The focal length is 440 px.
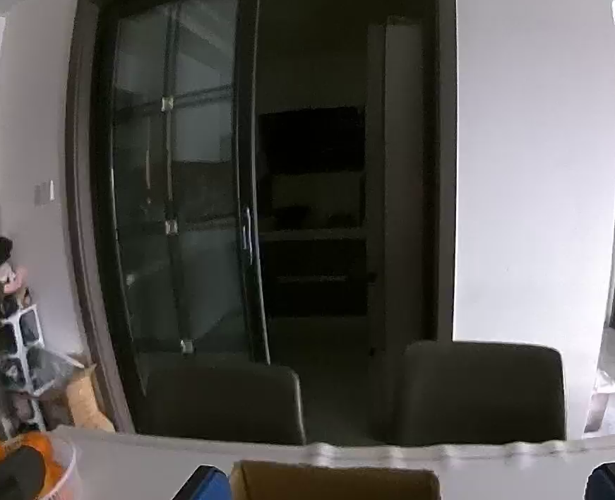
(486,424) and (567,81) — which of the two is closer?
(486,424)

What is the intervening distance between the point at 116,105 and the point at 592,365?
2.268 m

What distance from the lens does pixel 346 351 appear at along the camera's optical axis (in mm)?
2927

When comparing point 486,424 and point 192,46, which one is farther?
point 192,46

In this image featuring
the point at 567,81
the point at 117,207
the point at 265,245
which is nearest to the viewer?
the point at 567,81

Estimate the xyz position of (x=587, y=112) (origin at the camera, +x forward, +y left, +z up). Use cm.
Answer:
(127.0, -94.0, 54.7)

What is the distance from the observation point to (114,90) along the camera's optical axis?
171.3 cm

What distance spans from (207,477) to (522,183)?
1.495 metres

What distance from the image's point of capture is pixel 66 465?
0.627 meters

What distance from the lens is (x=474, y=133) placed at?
1365mm

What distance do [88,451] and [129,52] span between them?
5.260ft

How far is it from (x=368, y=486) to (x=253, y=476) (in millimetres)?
139

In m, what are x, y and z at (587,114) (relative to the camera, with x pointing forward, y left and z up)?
(1.271, -0.940, 0.542)

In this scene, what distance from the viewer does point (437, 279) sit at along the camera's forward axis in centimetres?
147.8

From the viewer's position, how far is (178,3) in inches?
63.47

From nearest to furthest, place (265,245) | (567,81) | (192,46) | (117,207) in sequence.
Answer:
(567,81) → (192,46) → (117,207) → (265,245)

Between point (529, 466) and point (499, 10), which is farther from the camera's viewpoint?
point (499, 10)

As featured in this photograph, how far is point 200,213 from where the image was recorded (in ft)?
5.665

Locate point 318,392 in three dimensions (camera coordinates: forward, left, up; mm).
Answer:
(2355, -51, -792)

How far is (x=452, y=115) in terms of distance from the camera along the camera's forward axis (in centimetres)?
137.1

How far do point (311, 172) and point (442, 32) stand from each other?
2040 mm

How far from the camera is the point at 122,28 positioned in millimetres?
1663

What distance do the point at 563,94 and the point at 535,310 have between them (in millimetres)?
811
